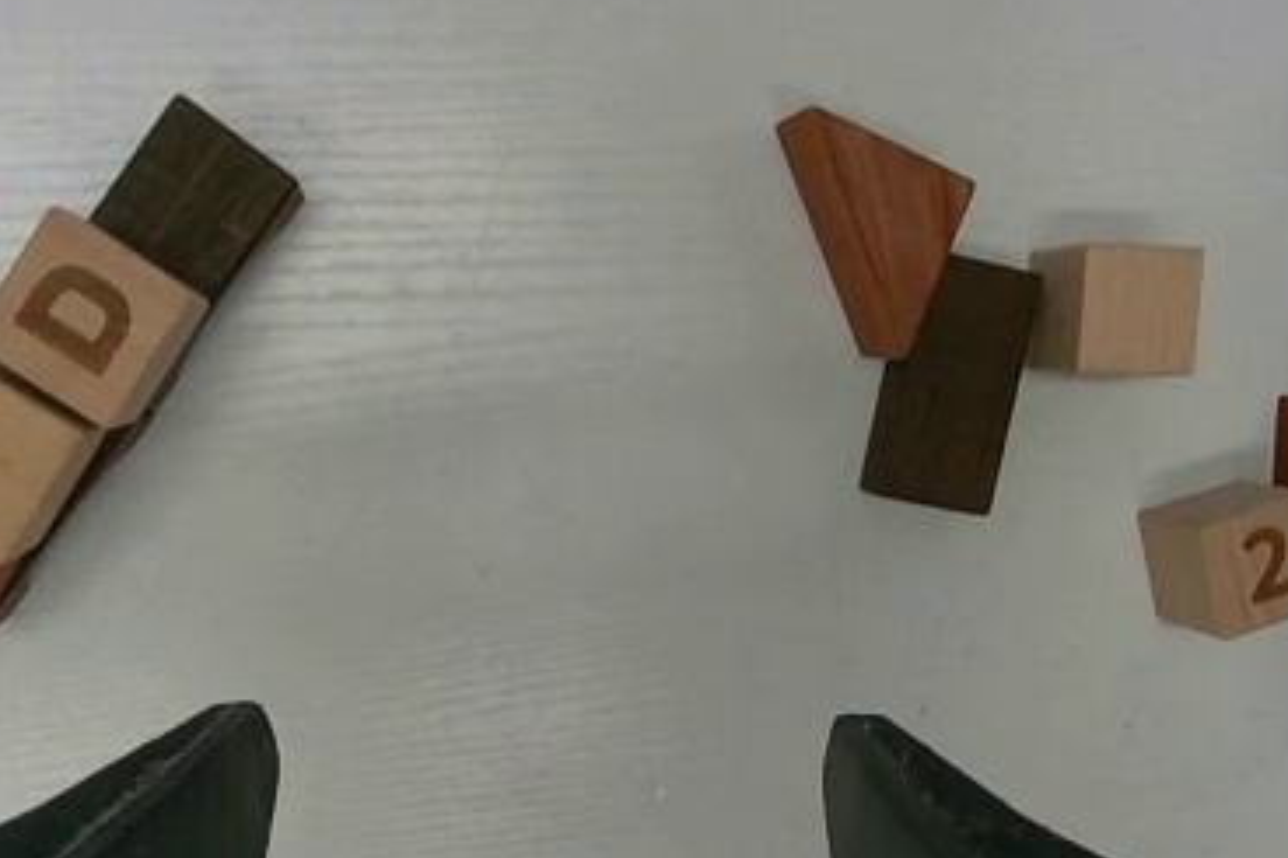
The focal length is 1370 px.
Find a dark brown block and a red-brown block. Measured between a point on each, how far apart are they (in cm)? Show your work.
Dark brown block: at (943, 400), depth ≈ 32.4 cm
Red-brown block: at (887, 208), depth ≈ 30.0 cm
Gap across the image ≈ 4.3 cm
Depth gap = 32.4 - 30.0 = 2.4 cm
Distance = sqrt(gap across the image^2 + depth gap^2) = sqrt(4.3^2 + 2.4^2) = 4.9 cm
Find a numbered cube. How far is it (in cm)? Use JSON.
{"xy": [1237, 562], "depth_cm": 32.7}
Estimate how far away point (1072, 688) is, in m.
0.36
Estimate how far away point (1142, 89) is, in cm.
33.5
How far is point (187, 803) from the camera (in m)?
0.12
